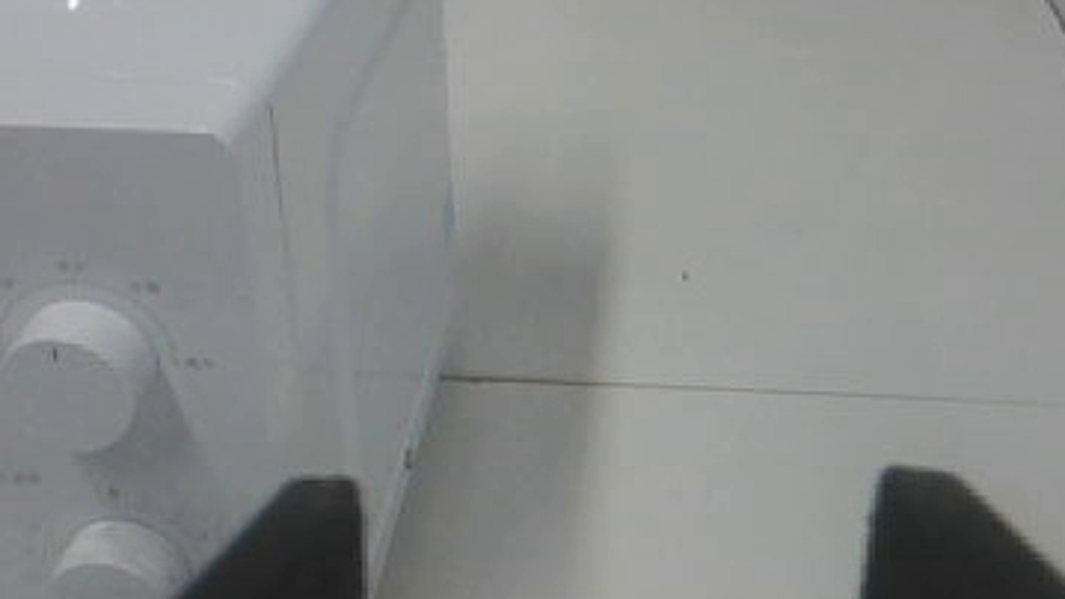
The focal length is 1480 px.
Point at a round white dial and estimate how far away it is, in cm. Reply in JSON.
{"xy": [81, 363], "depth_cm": 37.9}
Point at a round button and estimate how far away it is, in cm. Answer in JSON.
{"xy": [120, 570], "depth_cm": 41.3}
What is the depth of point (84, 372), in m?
0.379
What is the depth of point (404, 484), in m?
0.608
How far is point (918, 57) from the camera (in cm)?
103.0
